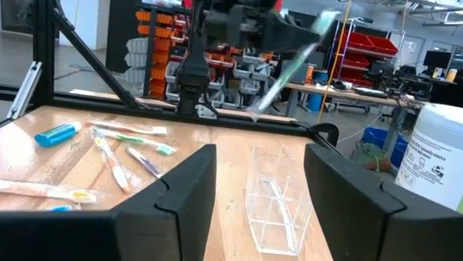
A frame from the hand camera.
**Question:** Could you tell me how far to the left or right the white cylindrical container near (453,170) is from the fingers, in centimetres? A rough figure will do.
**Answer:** Right: 21 cm

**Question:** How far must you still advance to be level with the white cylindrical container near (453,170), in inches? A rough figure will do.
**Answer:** 5 in

